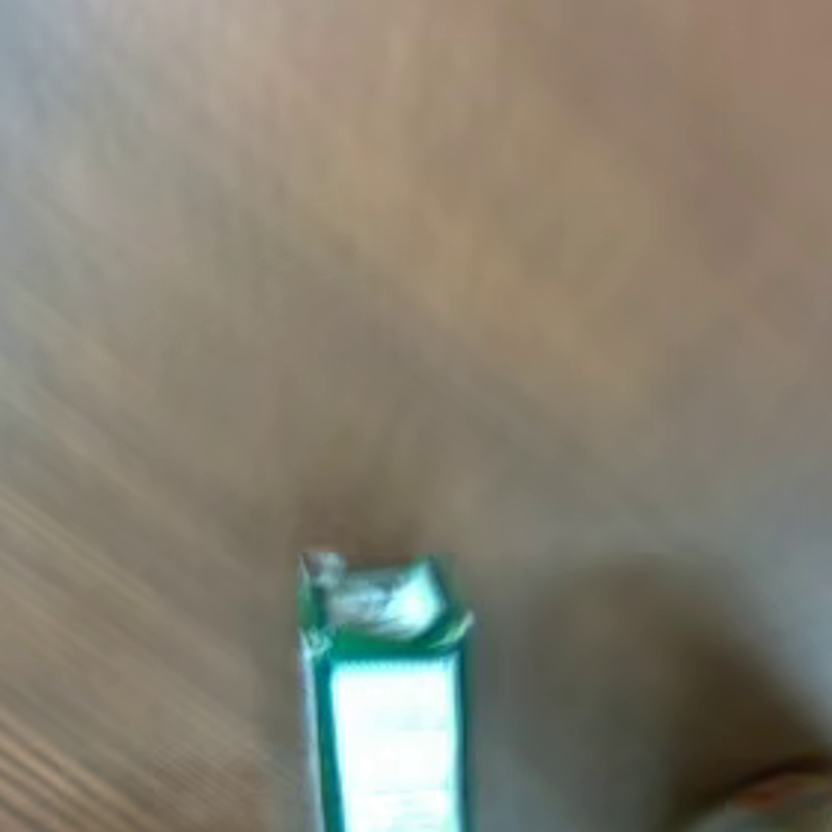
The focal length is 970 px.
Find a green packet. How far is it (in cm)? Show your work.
Pixel: (381, 616)
Edges: (315, 789), (466, 787)
Span in the image = sqrt((466 - 315)**2 + (789 - 787)**2) = 151 px
Physical span ~ 2.6 cm
Depth = focal length * physical span / span in the image = 970 * 2.6 / 151 = 16.7 cm
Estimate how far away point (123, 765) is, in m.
0.201
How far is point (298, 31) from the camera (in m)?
0.148
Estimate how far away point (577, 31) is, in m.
0.147
